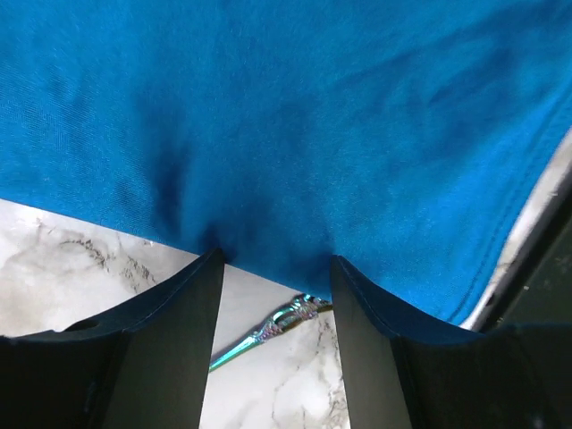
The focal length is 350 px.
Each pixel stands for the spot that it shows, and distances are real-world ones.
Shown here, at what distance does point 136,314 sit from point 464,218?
14.1 cm

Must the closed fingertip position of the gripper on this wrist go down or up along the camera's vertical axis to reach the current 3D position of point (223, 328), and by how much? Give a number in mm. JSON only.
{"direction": "down", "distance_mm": 36}

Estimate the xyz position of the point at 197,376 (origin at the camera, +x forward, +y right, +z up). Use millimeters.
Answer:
(110, -29, -50)

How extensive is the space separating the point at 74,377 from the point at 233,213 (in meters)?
0.096

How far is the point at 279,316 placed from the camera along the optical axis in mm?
178

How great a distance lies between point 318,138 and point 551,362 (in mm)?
115

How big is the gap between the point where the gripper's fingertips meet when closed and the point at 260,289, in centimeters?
2.5

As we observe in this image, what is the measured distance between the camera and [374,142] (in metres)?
0.140

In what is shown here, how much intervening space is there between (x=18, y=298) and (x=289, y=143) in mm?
134

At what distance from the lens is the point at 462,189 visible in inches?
5.99

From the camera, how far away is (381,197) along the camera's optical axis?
15.0 centimetres

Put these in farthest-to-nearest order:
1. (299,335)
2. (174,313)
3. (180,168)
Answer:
(299,335), (180,168), (174,313)

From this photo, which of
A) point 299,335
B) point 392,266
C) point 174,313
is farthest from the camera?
point 299,335

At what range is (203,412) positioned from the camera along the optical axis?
0.204 m

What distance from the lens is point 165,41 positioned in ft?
0.365

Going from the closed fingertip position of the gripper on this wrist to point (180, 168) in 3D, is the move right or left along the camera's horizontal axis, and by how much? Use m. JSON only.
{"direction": "left", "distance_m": 0.034}

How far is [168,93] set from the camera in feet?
0.392

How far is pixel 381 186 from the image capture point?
0.148 metres

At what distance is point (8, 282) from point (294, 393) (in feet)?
0.517

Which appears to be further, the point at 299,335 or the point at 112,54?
the point at 299,335

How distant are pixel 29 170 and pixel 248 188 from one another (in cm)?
7.8

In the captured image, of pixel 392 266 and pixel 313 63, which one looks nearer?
pixel 313 63

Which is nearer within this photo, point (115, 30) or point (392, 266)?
point (115, 30)

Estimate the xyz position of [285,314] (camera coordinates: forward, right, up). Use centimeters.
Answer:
(17.7, -0.1, -4.8)

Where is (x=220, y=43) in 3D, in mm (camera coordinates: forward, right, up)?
(114, -22, 58)

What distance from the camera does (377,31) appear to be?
0.396ft

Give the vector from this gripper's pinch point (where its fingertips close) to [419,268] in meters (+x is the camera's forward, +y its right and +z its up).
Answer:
(0.017, 0.069, -0.005)
